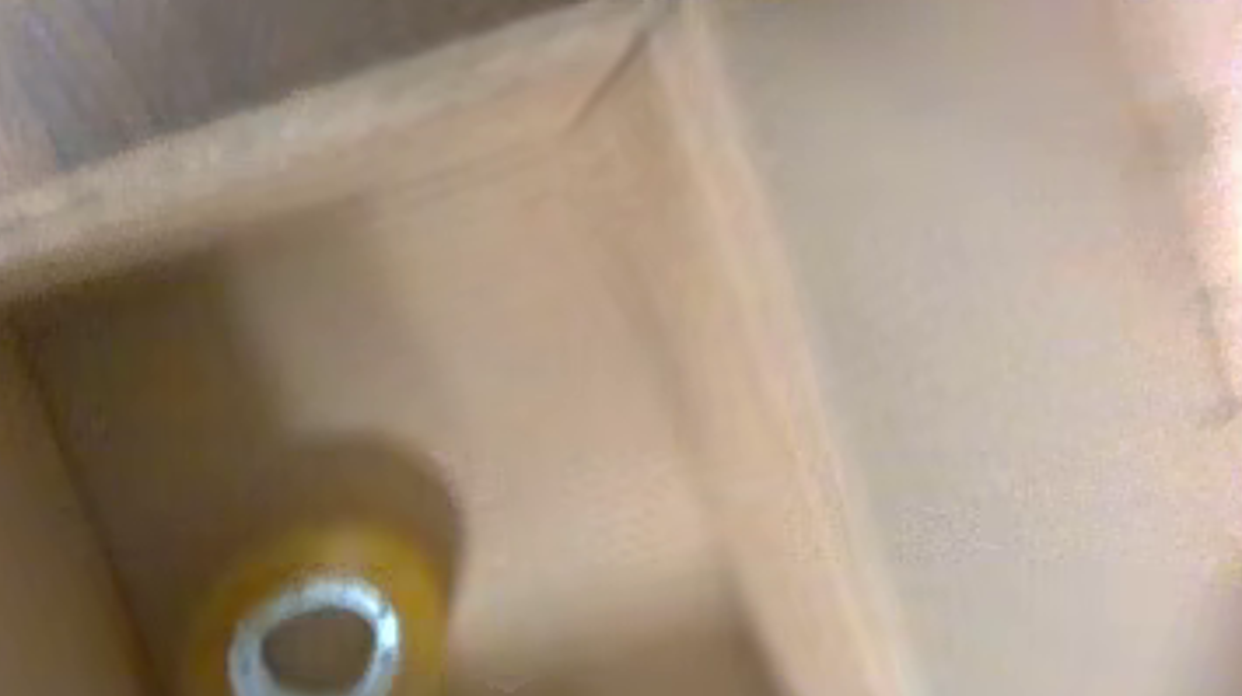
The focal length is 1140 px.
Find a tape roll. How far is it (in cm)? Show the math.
Location: (330, 571)
Opposite edges: (177, 679), (443, 633)
Size in pixels = sqrt((443 - 177)^2 + (679 - 633)^2) = 270 px
Physical size: about 5.9 cm
Distance from the camera = focal length * physical size / size in pixels = 1140 * 5.9 / 270 = 24.9 cm
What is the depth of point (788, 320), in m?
0.162
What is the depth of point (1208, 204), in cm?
23.4
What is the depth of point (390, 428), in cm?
25.7
